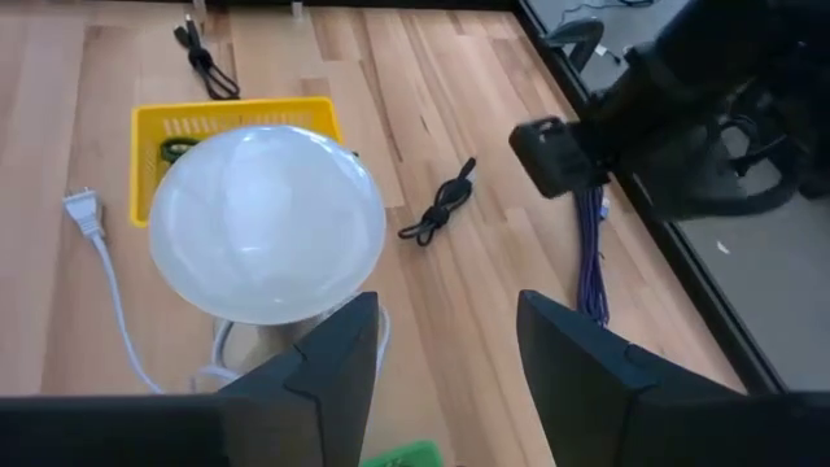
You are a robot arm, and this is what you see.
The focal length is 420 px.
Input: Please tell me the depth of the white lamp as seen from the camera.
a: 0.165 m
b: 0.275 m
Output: a
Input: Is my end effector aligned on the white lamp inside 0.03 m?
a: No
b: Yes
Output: a
